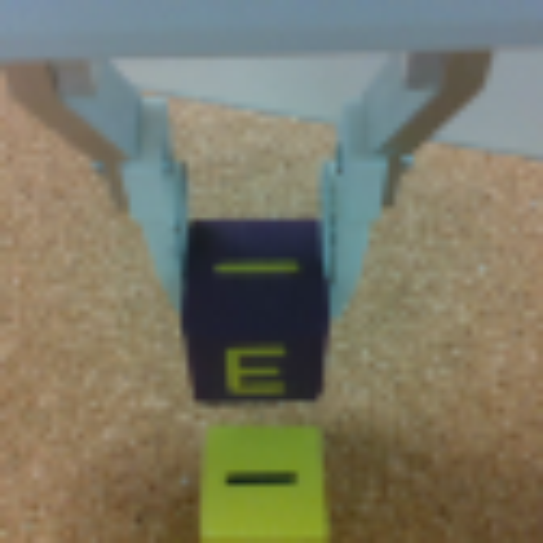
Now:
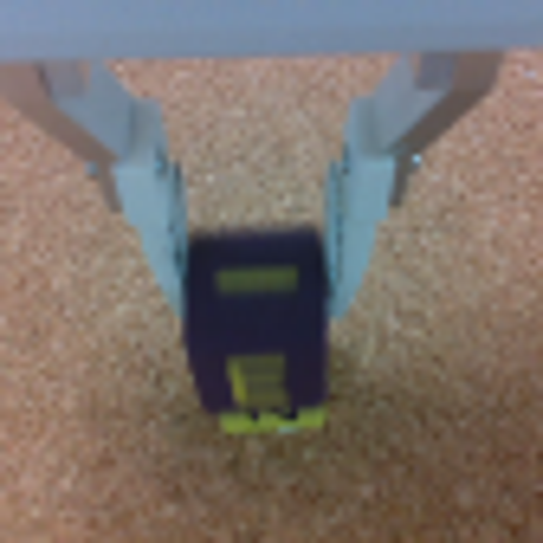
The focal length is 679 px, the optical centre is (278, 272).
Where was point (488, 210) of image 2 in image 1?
[494, 345]
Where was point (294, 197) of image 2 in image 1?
hidden
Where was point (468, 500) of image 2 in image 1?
out of view
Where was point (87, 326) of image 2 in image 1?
[70, 451]
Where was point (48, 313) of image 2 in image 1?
[30, 434]
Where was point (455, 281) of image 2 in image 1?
[461, 421]
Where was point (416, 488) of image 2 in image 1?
out of view
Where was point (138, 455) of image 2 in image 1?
out of view
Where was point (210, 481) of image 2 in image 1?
out of view
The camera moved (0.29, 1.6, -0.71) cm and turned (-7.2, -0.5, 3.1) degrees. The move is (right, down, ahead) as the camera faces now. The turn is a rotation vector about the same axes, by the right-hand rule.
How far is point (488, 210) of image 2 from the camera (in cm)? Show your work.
Match in image 1: (494, 345)
Lens distortion: small
Corrected for the turn = (494, 345) rotated by (7.2, 0.5, -3.1) degrees = (501, 248)
Parallax in y = 248 − 210 = 38 px
Pixels from centre = 248 − 272 = -24 px
Depth = (focal length × move down − pixels from centre × move ahead) ÷ parallax = (679 × 1.6 − (-24) × (-0.71)) ÷ 38 = (1086.4 − 17.04) ÷ 38 = 1069.36 ÷ 38 = 28.1 cm
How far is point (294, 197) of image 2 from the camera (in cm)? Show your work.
Match in image 1: hidden, so can't triangulate
Depth by eye ≈ 28.6 cm
